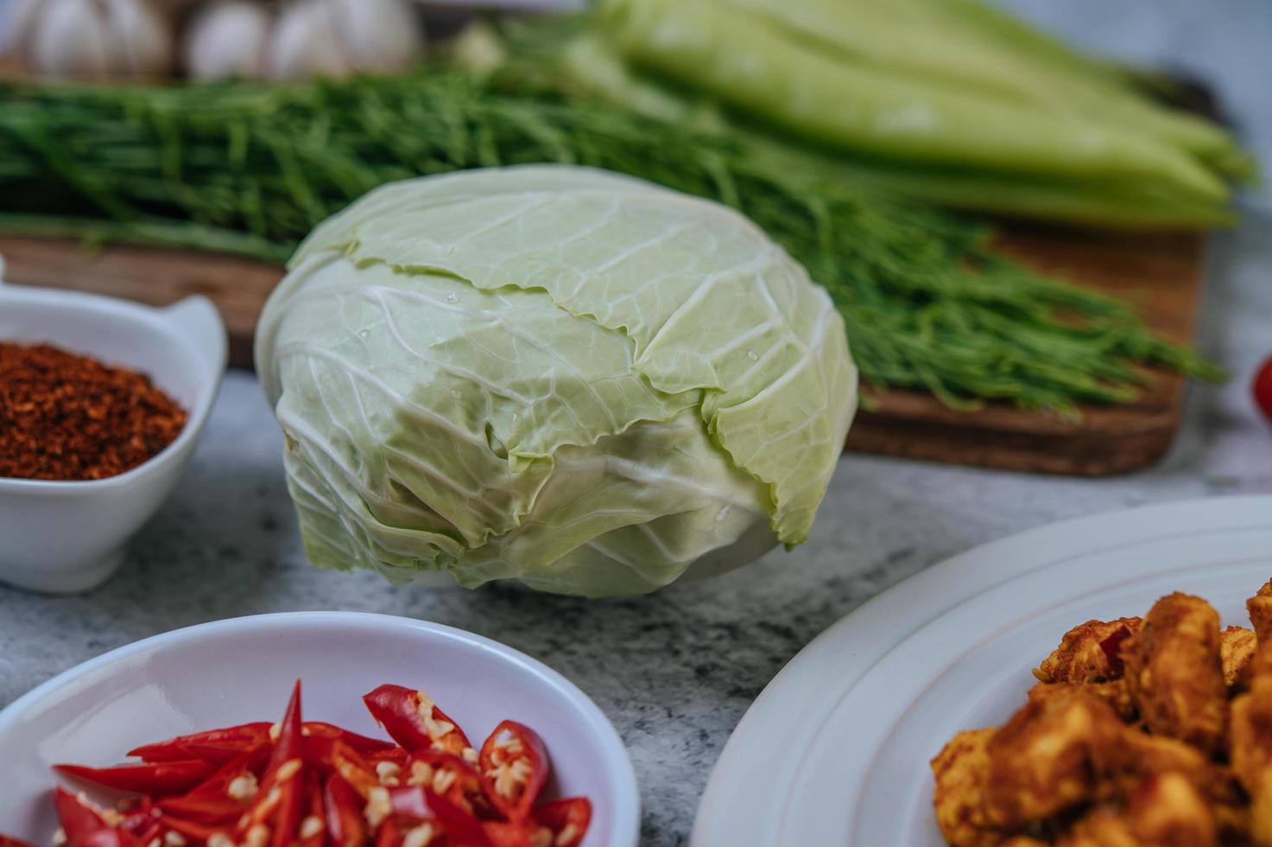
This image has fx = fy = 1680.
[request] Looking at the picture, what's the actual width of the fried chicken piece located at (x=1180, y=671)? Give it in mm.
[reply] 18
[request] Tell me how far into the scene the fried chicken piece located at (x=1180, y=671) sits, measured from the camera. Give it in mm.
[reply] 320
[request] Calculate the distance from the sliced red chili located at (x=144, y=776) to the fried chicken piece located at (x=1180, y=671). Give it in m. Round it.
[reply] 0.20
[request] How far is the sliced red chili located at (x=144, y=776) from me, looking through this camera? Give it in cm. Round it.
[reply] 34
